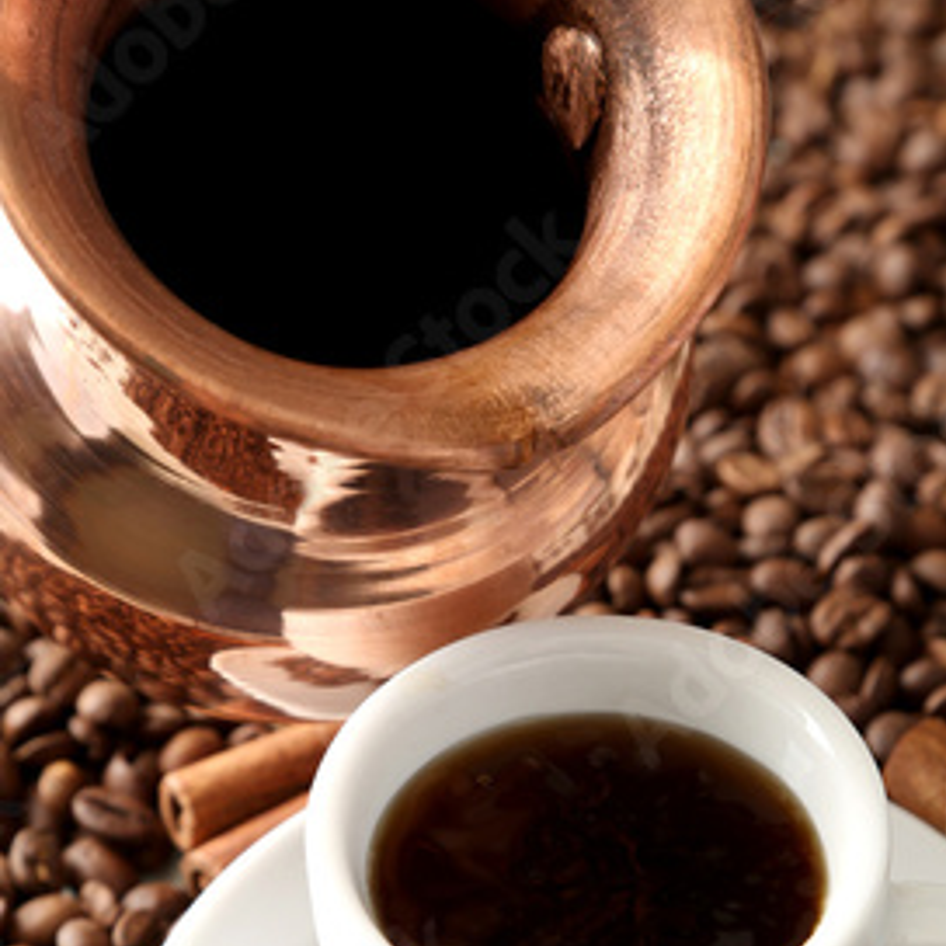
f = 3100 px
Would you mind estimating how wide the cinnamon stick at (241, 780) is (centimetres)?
1.0 cm
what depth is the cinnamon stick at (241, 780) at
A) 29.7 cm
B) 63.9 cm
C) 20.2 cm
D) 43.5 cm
D
